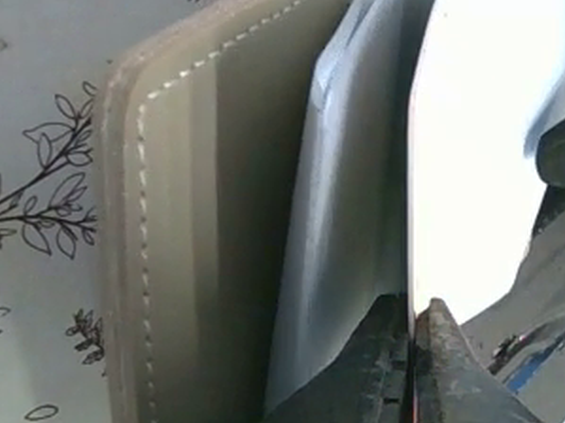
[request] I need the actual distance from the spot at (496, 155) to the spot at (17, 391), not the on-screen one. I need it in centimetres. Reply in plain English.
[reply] Straight-line distance, the spot at (496, 155) to the spot at (17, 391): 10.6 cm.
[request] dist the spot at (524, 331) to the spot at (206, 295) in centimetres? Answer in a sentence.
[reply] The segment joining the spot at (524, 331) and the spot at (206, 295) has a length of 16.7 cm.
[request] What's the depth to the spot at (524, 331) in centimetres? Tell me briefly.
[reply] The camera depth at the spot at (524, 331) is 26.5 cm.
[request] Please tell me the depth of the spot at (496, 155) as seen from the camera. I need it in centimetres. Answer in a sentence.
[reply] The spot at (496, 155) has a depth from the camera of 17.5 cm.
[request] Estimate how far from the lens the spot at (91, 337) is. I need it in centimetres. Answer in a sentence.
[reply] The spot at (91, 337) lies at roughly 13.1 cm from the camera.
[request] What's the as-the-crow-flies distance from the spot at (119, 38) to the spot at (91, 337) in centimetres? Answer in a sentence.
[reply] Measured point to point, the spot at (119, 38) and the spot at (91, 337) are 4.6 cm apart.
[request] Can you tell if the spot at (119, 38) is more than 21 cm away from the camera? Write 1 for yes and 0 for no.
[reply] 0
